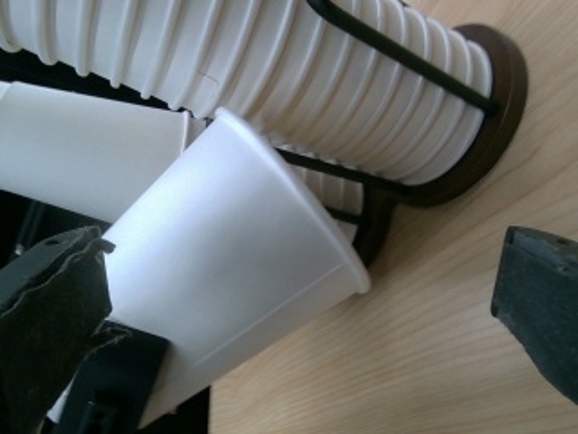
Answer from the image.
**If I'm looking through this camera, how far away is the cup seen at x=235, y=263, in centimetres?**
11.7 cm

**If I'm looking through this camera, how far away is the surface at x=65, y=264, in centimetres?**
7.0 cm

**If I'm looking through this camera, how far away is the surface at x=400, y=51, in centimetres?**
16.6 cm

**If I'm looking through this camera, how far away is the surface at x=253, y=308, in centimetres?**
12.3 cm

**If I'm looking through this camera, how far away is the surface at x=206, y=320, in centimetres?**
12.1 cm

**If I'm looking through this camera, how far away is the surface at x=531, y=416, in centimetres?**
16.2 cm

